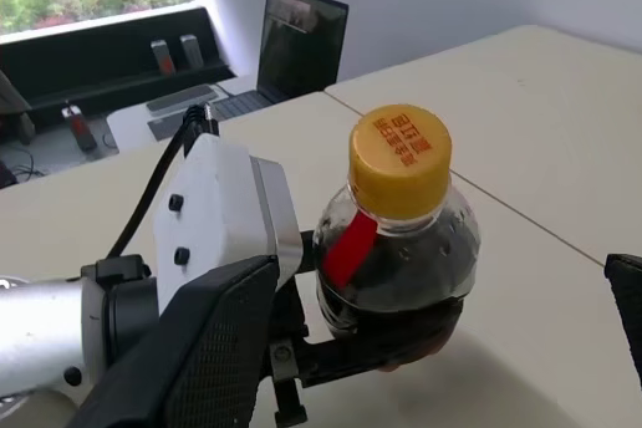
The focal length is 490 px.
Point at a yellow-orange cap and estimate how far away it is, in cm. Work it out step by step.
Position in the image: (398, 157)
Endpoints: (401, 105), (401, 222)
Size in the image = 222 - 105 = 117 px
True size ~ 3.2 cm
Distance from the camera = focal length * true size / size in the image = 490 * 3.2 / 117 = 13.4 cm
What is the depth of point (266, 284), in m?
0.10
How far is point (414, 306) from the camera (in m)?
0.16
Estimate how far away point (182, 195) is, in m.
0.14
